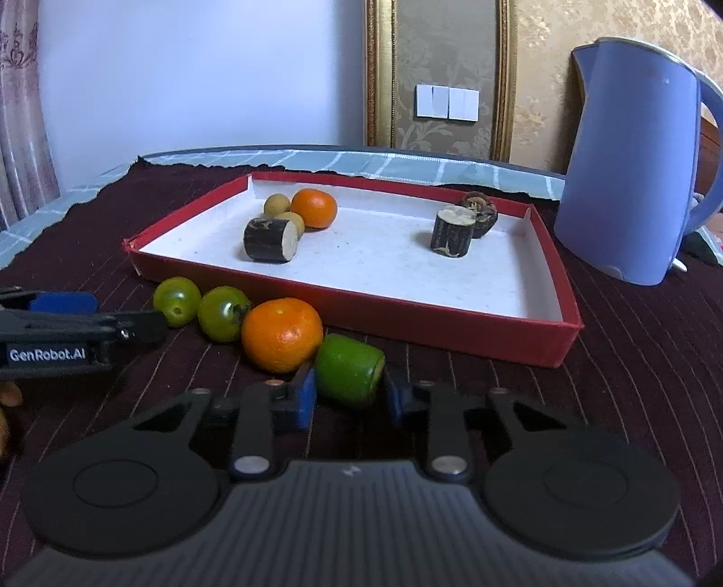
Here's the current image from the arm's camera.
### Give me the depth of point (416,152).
about 56.9 cm

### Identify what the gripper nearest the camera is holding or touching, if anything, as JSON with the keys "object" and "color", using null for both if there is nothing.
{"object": "short, chunky block", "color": "green"}

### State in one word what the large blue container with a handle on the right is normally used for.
Pouring

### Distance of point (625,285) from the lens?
about 24.0 cm

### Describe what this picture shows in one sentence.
A black gripper reaches toward small round and chunky items on a dark cloth, in front of a shallow red tray with a white inside that holds a few more items, with a large blue pitcher to the right.

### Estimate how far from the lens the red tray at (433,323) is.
about 17.4 cm

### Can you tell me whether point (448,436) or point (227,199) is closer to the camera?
point (448,436)

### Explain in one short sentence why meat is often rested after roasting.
Resting helps the meat keep its juices when it is cut.

